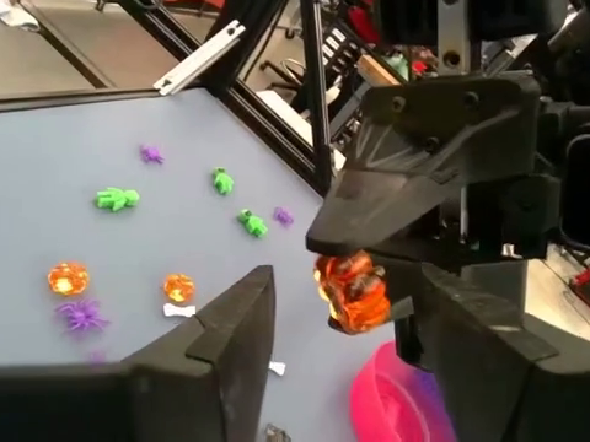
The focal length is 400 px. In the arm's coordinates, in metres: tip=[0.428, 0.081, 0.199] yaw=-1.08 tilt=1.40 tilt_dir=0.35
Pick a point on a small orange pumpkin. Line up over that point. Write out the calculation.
Small orange pumpkin: at (349, 292)
Spot straight below the gripper: (339, 288)
Error right in the image: about -0.004 m
Error up in the image: about -0.010 m
Image right, in the arm's axes = (cos(yaw), sin(yaw)) = (cos(-1.08), sin(-1.08)) = (0.471, -0.882)
Image up, in the arm's axes = (-sin(yaw), cos(yaw)) = (0.882, 0.471)
Move = error right * image right + error up * image up = -0.004 * (0.471, -0.882) + (-0.010) * (0.882, 0.471) = (-0.011, -0.001) m
Goal = tip + move = (0.428, 0.081) + (-0.011, -0.001) = (0.417, 0.080) m
Distance to move = sqrt((-0.011)^2 + (-0.001)^2) = 0.011 m
Lined up to begin with (within 0.02 m)? 0.011 < 0.02, so yes
